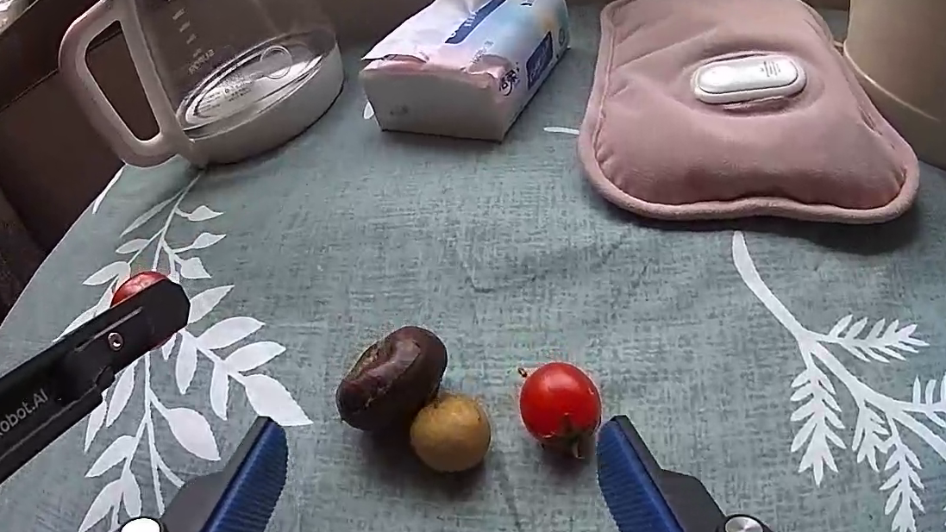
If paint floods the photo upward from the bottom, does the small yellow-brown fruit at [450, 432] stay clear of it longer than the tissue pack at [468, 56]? no
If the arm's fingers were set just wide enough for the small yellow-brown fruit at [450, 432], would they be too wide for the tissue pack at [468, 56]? no
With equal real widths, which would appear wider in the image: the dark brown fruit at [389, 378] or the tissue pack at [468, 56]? the dark brown fruit
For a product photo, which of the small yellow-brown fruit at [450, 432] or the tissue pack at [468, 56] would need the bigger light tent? the tissue pack
